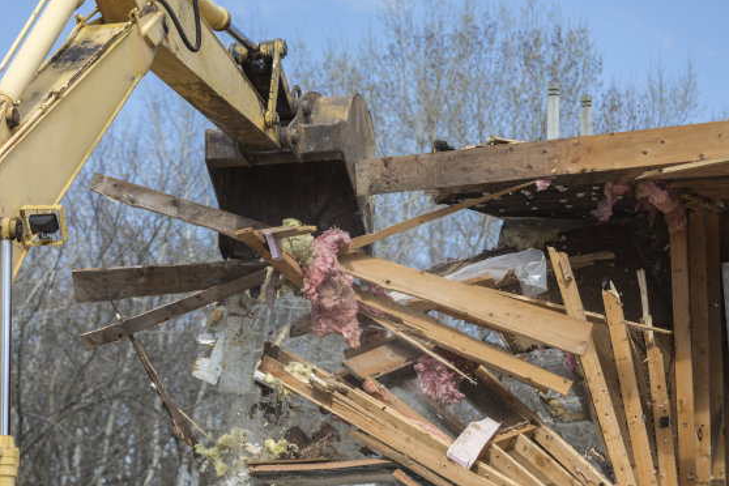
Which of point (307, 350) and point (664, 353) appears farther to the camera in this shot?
point (307, 350)

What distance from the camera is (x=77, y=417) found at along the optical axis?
22037 millimetres

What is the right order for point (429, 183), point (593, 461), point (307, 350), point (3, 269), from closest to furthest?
1. point (3, 269)
2. point (429, 183)
3. point (593, 461)
4. point (307, 350)

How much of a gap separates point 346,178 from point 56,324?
15.7 metres

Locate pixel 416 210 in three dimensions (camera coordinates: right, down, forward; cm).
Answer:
(128, -80, 2430)

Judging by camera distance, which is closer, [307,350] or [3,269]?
[3,269]

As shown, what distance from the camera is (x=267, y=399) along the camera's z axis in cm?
918

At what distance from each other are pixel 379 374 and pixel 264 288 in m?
1.30

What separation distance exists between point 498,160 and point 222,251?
2.89 meters

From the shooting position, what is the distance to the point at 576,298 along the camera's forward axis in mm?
7575

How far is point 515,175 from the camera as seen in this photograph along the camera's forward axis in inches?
304

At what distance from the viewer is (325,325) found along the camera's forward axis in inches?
321

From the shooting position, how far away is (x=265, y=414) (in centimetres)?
904

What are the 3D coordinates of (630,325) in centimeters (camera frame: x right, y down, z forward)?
(203, 63, 743)

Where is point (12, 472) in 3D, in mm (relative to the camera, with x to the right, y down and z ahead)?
(-1565, 1020, 4368)

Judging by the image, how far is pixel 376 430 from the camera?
7962 mm

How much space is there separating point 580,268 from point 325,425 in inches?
110

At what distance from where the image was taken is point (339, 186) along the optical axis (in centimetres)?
889

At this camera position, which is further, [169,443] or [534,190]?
[169,443]

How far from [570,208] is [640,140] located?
174 cm

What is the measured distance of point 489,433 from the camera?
7.65m

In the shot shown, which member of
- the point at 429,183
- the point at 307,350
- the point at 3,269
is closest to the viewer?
the point at 3,269

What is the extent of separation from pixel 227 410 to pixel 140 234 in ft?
17.0
